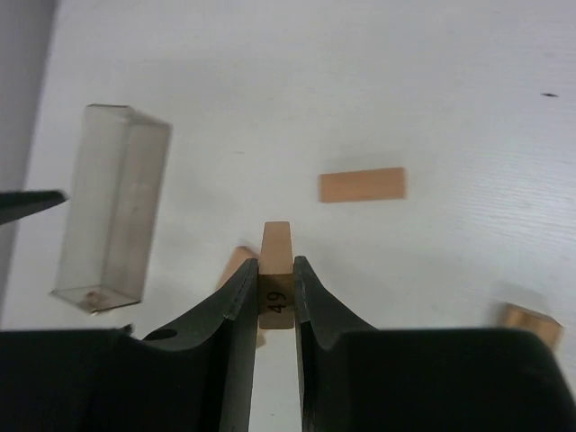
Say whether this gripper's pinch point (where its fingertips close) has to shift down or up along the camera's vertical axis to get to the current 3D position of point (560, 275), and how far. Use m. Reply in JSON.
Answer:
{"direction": "down", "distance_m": 0.022}

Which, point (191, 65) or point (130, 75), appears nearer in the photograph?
point (191, 65)

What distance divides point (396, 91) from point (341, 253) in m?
0.151

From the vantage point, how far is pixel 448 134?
0.952 ft

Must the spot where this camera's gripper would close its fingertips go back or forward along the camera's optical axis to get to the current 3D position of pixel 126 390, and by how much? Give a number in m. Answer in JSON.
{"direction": "back", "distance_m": 0.114}

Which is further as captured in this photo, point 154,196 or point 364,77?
point 154,196

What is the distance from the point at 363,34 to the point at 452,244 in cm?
20.5

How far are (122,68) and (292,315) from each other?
470 millimetres

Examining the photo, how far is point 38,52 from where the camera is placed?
613mm

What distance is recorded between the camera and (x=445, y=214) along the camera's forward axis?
0.946ft

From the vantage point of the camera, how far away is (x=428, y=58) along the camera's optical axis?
300 millimetres

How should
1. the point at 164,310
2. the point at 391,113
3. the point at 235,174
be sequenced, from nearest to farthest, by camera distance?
1. the point at 391,113
2. the point at 235,174
3. the point at 164,310

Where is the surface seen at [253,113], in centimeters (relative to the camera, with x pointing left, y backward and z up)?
(3.9, -37.6, 11.1)

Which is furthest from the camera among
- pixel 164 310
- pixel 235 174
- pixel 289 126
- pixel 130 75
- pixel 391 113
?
pixel 130 75

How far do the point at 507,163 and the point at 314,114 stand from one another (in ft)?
0.562

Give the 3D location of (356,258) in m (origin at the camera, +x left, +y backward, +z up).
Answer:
(-0.060, -0.319, -0.036)

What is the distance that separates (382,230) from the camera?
310 millimetres

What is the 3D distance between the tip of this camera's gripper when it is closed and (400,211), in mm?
186

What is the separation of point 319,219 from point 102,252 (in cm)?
30.7

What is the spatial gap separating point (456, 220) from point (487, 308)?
0.234 ft

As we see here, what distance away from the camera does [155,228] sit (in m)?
0.431

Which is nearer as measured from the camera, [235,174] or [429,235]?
[429,235]

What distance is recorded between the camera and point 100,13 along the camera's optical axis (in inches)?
19.82

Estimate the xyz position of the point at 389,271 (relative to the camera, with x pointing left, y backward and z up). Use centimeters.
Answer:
(-8.6, -30.6, -4.5)

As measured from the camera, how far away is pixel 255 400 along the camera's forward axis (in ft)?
1.172

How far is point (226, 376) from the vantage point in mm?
66

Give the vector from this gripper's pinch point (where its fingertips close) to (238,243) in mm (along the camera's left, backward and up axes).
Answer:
(49, -227, -7)
